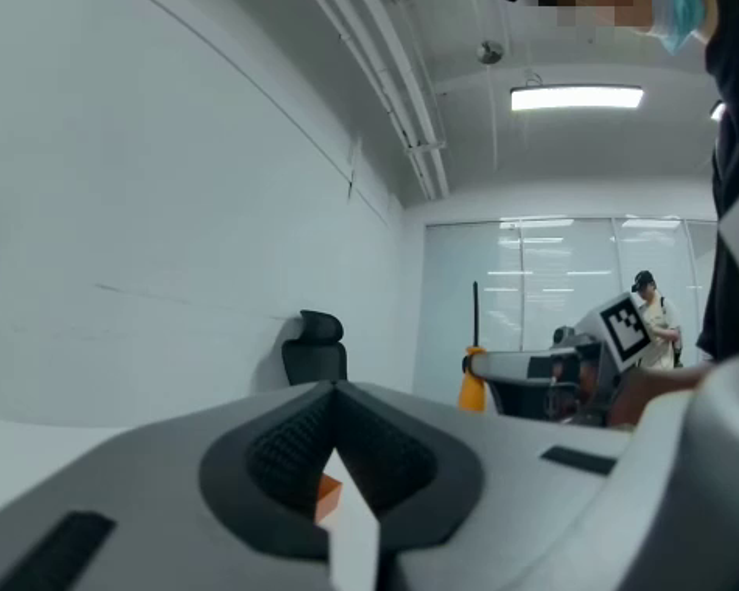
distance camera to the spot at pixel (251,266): 95 cm
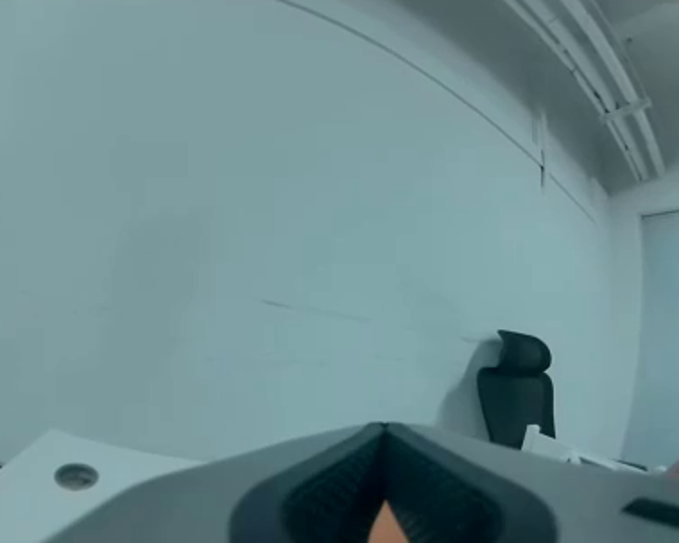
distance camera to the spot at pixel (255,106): 76 cm
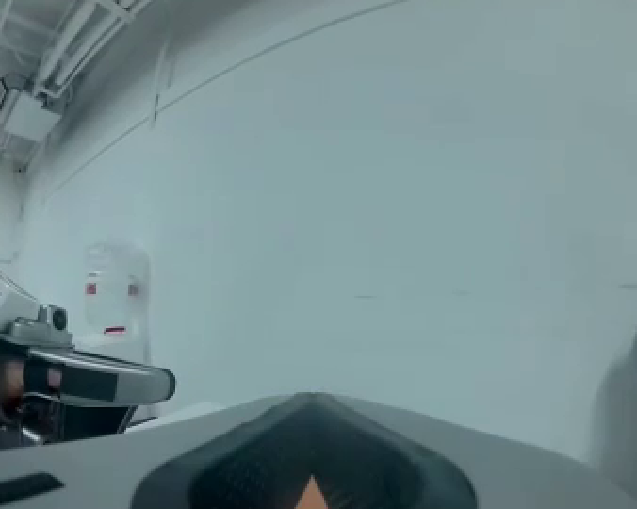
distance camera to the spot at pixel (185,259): 120 cm
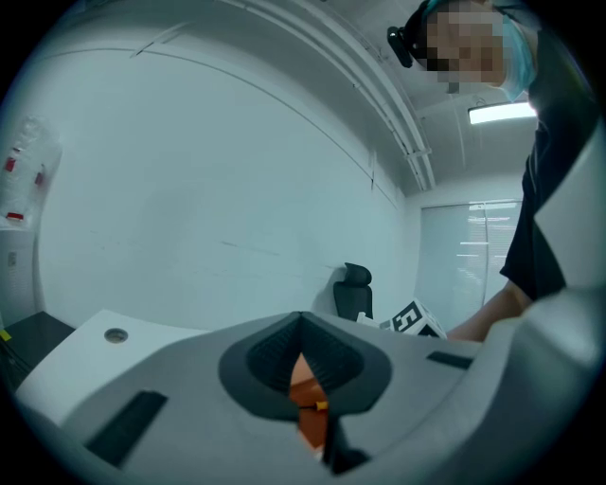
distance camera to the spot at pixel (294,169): 89 cm
